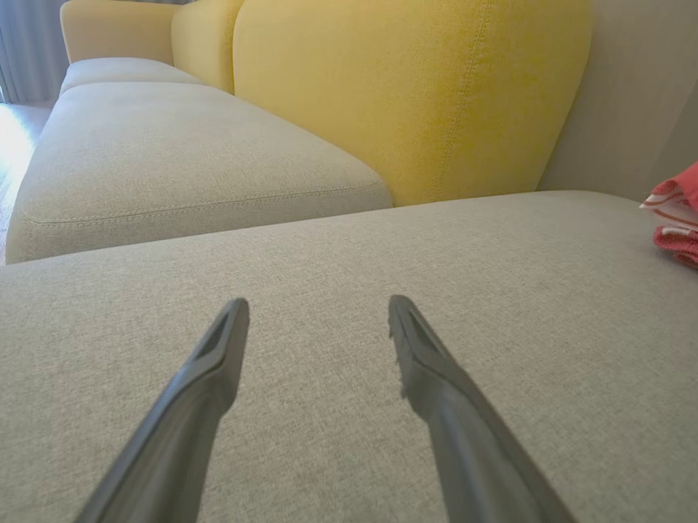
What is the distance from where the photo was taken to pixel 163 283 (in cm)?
22.4

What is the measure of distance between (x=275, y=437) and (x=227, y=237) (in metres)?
0.205

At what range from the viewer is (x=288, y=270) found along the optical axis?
25.1cm

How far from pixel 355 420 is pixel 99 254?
0.242 meters

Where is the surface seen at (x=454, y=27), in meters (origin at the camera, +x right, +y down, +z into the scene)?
(0.151, -0.340, 0.535)

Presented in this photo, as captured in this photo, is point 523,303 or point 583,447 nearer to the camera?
point 583,447

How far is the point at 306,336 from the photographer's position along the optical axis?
19.1cm

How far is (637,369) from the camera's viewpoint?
0.204 m

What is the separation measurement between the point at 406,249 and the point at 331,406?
0.169m

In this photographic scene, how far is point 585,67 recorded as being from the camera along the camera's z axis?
0.670 meters

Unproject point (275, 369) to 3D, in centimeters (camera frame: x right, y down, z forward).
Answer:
(-3.6, 5.3, 16.9)

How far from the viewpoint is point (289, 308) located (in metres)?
0.212

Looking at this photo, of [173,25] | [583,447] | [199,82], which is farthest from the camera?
[173,25]

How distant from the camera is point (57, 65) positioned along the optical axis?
2.592m

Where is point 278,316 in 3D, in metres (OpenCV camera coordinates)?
(-0.042, 0.032, 0.204)

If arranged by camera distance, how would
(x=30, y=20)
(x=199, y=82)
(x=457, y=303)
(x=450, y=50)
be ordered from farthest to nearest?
(x=30, y=20), (x=199, y=82), (x=450, y=50), (x=457, y=303)

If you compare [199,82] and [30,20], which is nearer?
[199,82]

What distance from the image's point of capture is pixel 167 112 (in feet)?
2.502

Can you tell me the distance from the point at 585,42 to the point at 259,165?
578 millimetres

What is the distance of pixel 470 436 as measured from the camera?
6.4 cm

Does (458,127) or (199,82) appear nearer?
(458,127)

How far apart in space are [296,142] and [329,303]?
52.0 cm

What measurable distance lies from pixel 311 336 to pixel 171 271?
0.119 metres
